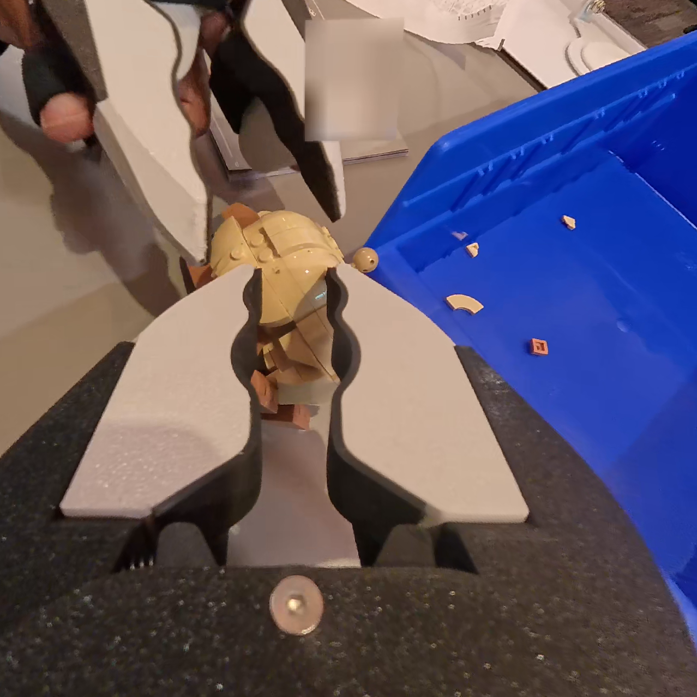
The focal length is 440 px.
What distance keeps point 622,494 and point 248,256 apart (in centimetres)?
21.5

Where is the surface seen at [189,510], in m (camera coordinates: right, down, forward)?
(-0.025, 0.024, 0.066)

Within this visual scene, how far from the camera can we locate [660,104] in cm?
30.1

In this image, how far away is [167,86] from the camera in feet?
0.414

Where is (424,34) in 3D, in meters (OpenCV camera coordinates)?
(0.059, -0.261, 0.345)

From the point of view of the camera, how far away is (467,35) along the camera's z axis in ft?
1.099

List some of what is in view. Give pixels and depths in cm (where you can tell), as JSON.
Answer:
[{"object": "blue bin", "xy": [622, 288], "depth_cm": 29.8}, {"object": "small tan ball", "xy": [365, 259]}]

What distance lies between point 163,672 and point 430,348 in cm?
7.1

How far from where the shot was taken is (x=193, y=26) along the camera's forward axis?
0.503 ft

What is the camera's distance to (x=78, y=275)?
0.630 ft

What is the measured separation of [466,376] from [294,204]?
0.189 meters

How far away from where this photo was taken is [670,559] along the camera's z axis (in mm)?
236

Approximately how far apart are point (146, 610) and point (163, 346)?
52mm

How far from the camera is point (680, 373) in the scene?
0.932ft

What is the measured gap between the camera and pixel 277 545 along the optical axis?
0.601ft
